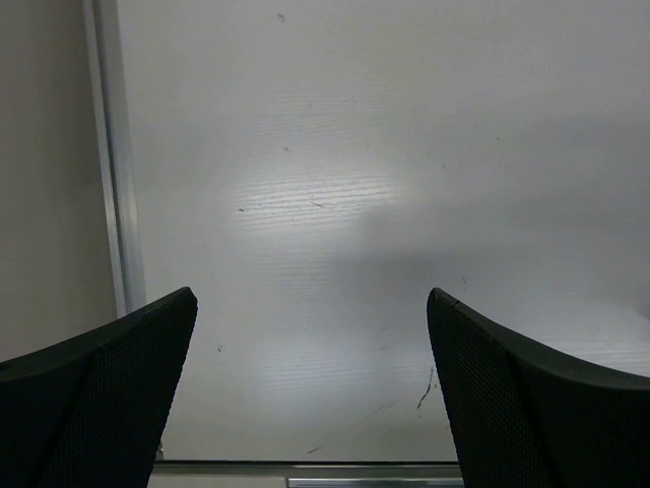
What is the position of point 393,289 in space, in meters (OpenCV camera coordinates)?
(0.062, 0.037, 0.360)

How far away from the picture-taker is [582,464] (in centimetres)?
6.1

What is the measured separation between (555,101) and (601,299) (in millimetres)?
174

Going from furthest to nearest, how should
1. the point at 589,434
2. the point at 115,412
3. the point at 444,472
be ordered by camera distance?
the point at 444,472, the point at 115,412, the point at 589,434

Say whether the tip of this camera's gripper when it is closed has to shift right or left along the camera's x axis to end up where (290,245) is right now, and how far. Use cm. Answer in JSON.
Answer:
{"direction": "left", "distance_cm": 2.5}

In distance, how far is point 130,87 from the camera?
37.3 centimetres

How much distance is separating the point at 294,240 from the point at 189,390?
0.183 metres

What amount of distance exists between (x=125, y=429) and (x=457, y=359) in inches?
3.47

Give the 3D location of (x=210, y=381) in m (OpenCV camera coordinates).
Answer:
(-0.111, 0.131, 0.388)

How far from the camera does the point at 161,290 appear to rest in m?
0.385

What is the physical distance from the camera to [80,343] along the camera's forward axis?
0.300ft

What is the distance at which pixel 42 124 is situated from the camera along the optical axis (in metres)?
0.383

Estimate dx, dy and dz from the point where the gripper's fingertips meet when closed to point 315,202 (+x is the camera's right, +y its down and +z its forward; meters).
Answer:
(-0.003, -0.057, 0.212)

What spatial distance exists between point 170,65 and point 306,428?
36.4 centimetres

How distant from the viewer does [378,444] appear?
0.374 m

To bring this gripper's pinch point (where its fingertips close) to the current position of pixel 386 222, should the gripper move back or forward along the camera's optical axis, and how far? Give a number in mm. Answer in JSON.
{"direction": "forward", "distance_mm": 206}

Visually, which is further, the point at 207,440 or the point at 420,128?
the point at 207,440

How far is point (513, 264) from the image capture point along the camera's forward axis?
13.62 inches

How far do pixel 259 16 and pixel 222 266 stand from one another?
22.9cm

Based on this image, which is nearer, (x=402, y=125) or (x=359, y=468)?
(x=402, y=125)

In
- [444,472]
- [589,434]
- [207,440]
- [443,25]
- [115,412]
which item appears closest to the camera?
[589,434]

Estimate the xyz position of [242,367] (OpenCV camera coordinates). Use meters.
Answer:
(-0.080, 0.115, 0.383)

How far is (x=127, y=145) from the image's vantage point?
0.379 m

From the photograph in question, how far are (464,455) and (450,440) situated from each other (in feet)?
0.973

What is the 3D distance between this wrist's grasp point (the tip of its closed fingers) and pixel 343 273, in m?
0.216

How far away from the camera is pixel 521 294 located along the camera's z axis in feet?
1.139

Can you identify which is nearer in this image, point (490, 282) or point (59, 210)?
point (490, 282)
